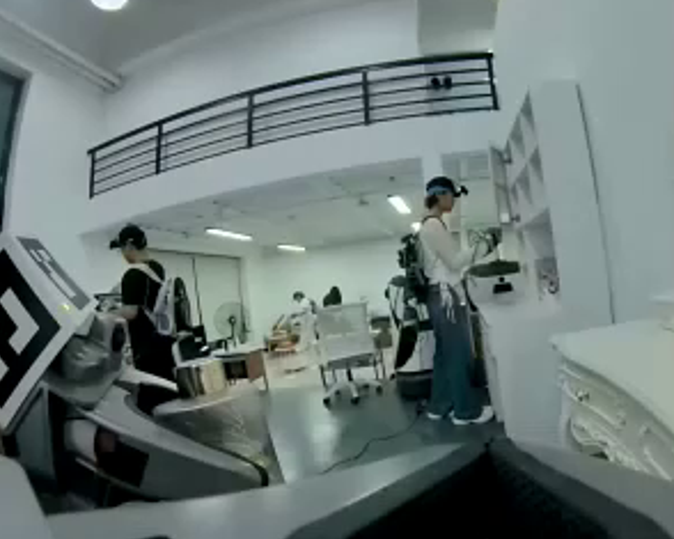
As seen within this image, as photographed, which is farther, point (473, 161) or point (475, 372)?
point (473, 161)

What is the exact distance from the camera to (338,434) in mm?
2424

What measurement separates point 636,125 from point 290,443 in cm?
273.5

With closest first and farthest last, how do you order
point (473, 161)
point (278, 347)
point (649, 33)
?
point (649, 33), point (473, 161), point (278, 347)

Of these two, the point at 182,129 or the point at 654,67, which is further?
the point at 182,129

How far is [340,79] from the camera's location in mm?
4078

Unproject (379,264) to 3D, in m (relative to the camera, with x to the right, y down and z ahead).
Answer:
(0.640, -0.070, 5.479)

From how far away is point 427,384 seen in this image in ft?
8.874

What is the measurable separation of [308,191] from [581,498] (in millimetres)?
4798

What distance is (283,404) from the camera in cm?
346.2

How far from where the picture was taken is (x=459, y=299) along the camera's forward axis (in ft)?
7.024

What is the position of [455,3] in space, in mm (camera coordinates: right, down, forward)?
(1232, -3537, 3775)

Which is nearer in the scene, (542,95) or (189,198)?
(542,95)

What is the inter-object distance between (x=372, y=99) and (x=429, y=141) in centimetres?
91.3

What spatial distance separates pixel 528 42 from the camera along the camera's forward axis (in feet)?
6.563

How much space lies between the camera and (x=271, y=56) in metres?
4.552

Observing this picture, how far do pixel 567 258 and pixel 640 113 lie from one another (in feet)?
2.350

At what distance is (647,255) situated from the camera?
2.874 feet

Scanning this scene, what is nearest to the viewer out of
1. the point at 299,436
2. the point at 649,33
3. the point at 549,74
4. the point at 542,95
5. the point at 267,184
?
the point at 649,33

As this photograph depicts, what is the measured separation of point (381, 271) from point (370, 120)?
2365 millimetres

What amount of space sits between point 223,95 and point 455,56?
3.110m

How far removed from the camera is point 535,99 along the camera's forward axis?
4.472 ft

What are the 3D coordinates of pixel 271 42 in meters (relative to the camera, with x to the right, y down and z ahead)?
(-1.091, -3.025, 4.569)
